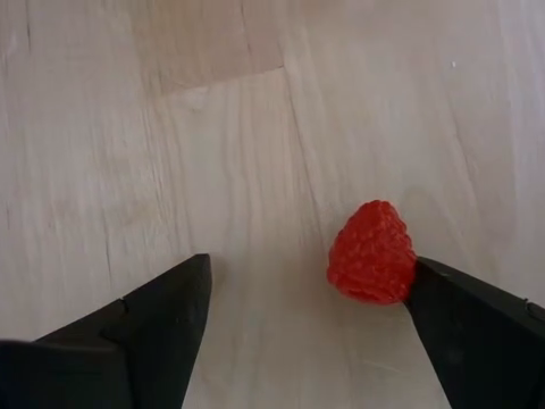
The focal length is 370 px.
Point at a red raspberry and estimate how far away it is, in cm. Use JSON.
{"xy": [372, 252], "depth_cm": 9.1}
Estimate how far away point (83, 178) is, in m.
0.112
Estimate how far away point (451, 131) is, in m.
0.106
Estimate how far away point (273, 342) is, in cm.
10.4
